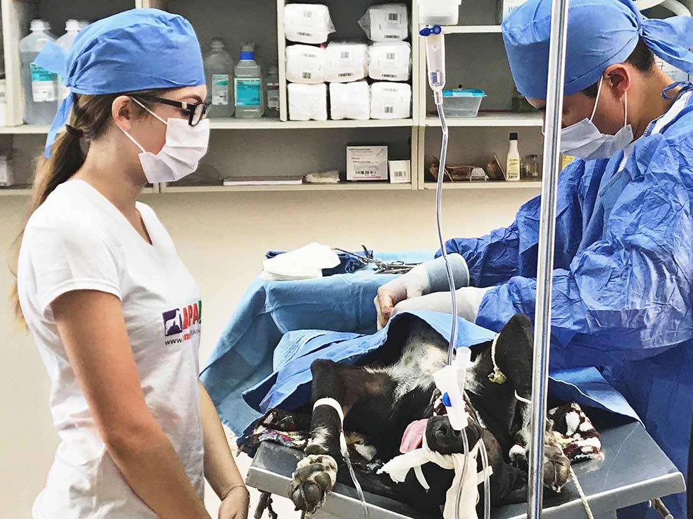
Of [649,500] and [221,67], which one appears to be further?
[221,67]

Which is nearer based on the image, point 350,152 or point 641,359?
point 641,359

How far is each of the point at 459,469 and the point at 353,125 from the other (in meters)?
1.56

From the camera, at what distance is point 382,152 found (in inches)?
97.5

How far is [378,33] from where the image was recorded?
234cm

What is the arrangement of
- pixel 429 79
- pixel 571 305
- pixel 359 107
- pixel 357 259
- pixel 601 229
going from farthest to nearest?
pixel 359 107 > pixel 357 259 > pixel 601 229 > pixel 571 305 > pixel 429 79

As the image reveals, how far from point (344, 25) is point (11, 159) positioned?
1.09 m

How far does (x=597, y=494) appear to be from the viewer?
3.04ft

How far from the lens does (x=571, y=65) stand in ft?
4.08

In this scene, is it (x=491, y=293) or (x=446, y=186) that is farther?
(x=446, y=186)

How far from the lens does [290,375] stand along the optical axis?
121 cm

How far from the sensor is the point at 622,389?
4.13 ft

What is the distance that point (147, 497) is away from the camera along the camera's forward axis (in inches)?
43.6

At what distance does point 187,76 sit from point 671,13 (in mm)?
1707

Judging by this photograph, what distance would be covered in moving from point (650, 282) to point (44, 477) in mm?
2349

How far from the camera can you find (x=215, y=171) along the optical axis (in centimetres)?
259

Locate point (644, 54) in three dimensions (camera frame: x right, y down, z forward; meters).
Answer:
(0.46, -0.32, 1.30)

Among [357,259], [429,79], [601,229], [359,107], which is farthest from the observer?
[359,107]

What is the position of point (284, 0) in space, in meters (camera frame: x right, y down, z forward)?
(-0.17, -0.72, 2.32)

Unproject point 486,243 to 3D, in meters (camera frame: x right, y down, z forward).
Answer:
(0.28, -0.03, 1.67)

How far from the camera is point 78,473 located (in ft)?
3.64

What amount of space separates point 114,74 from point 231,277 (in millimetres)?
1570

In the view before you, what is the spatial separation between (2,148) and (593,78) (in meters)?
1.93
